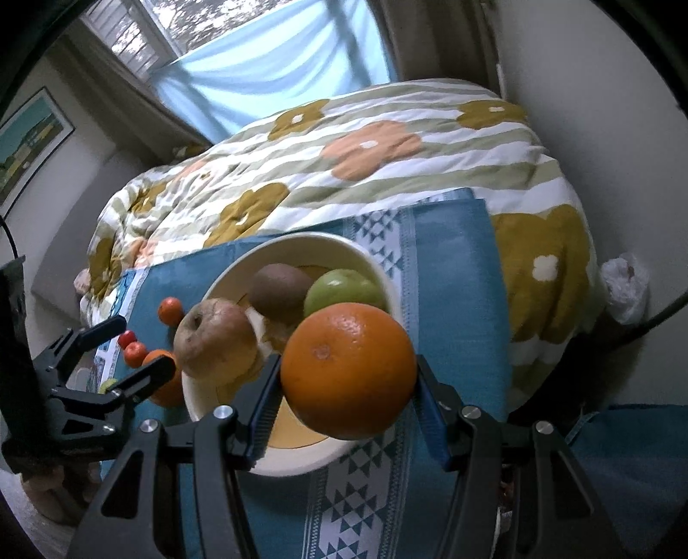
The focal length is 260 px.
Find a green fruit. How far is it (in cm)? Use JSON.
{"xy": [338, 286], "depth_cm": 16.8}
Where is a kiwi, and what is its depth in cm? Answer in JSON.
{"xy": [278, 290], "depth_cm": 20.3}
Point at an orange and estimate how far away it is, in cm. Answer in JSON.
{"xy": [349, 357], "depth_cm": 8.9}
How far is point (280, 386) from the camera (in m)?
0.103
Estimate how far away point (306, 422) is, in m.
0.094
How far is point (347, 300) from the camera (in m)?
0.165
